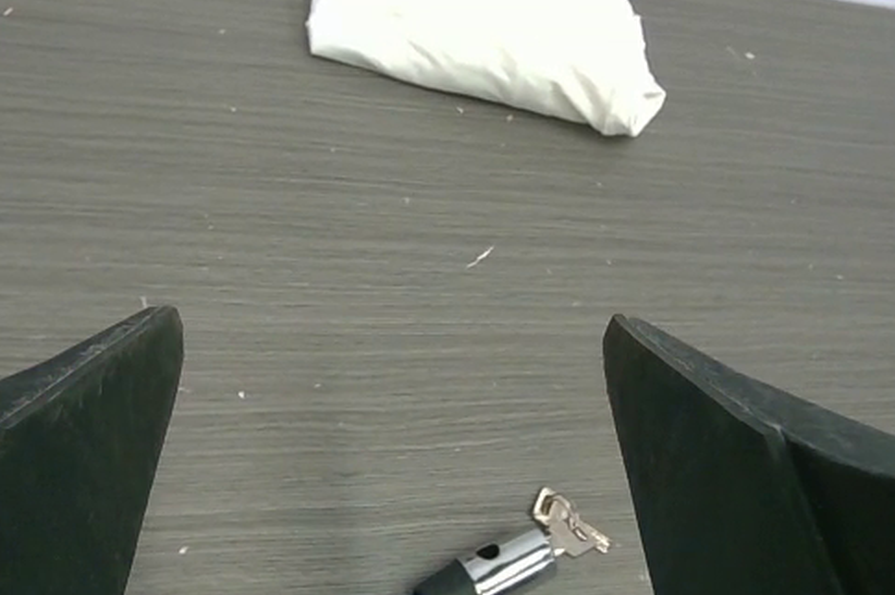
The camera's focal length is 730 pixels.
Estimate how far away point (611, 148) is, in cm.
50.6
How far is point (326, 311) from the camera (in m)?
0.38
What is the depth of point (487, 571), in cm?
29.9
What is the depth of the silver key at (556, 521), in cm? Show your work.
Physical size ≈ 3.2 cm
Endpoints: (535, 501), (587, 551)
Apparent size = sqrt((587 - 535)^2 + (551 - 501)^2) = 72 px
Distance = focal length * physical size / apparent size = 730 * 3.2 / 72 = 32.4 cm
